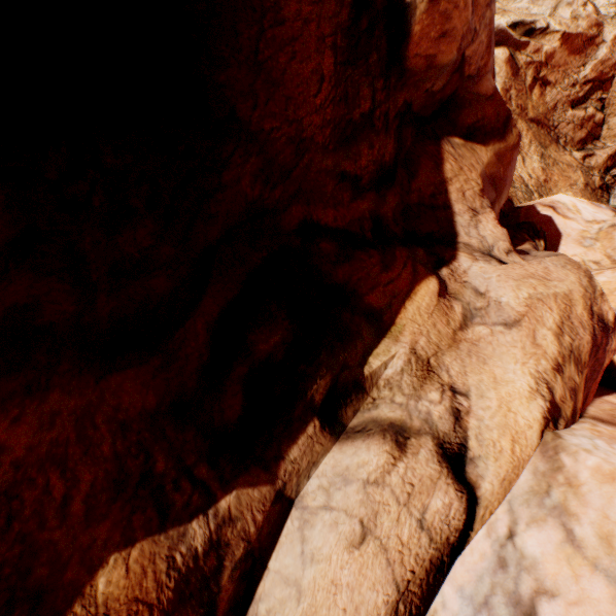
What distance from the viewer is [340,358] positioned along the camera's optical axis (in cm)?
352

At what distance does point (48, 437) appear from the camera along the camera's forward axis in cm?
241

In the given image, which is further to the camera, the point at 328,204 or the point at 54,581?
the point at 328,204

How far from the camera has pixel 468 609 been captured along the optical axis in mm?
3071

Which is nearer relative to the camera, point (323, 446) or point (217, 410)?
point (217, 410)

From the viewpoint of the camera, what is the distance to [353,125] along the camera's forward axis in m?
4.87

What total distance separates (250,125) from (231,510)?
4172mm

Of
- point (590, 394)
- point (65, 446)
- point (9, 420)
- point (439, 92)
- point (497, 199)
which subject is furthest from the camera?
point (497, 199)

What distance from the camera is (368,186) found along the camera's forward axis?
5143mm

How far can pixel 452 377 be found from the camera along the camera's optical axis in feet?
13.2

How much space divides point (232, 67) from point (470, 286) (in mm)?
4164

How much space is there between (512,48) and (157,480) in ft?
69.1

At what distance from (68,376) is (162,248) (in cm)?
154

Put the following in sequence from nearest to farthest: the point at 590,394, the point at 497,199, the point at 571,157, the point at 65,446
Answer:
the point at 65,446 → the point at 590,394 → the point at 497,199 → the point at 571,157

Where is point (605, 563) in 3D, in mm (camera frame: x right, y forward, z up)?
(2372, 2647, -2039)

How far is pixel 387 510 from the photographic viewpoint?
3.27 meters

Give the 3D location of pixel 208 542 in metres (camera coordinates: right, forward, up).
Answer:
(-0.83, 2.80, -1.96)

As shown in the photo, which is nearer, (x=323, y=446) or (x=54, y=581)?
(x=54, y=581)

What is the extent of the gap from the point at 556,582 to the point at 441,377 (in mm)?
1940

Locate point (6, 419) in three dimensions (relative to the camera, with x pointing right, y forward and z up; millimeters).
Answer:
(-1957, 2168, -725)

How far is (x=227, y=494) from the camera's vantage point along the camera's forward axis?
3.04m

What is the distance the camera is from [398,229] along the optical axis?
5.32 m

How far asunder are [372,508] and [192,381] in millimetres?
2169
